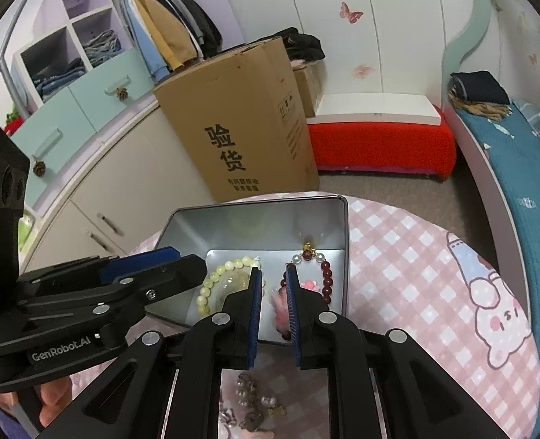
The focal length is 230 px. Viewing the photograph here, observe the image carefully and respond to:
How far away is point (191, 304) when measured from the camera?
20.0 centimetres

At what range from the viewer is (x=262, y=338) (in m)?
0.162

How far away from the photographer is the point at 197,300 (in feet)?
0.655

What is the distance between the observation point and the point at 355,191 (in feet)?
3.842

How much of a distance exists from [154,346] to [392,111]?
1.191 metres

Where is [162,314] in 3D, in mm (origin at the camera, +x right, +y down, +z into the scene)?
(-89, 78, 161)

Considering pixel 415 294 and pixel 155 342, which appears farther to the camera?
pixel 415 294

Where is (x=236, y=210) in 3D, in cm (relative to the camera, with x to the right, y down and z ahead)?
(-2.5, -0.7, 17.2)

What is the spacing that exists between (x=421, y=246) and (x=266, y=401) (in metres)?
0.178

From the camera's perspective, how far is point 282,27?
92.7 cm

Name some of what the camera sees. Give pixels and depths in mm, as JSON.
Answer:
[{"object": "cardboard box", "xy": [246, 131], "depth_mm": 750}]

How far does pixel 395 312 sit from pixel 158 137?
0.941 m

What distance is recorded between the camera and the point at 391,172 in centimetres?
117.0

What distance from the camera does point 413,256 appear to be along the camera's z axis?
0.164 m

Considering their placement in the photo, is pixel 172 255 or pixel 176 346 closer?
pixel 176 346

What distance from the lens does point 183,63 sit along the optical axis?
2.630 feet

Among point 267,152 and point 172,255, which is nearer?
point 172,255

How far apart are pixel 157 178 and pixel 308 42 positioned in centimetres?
91.6
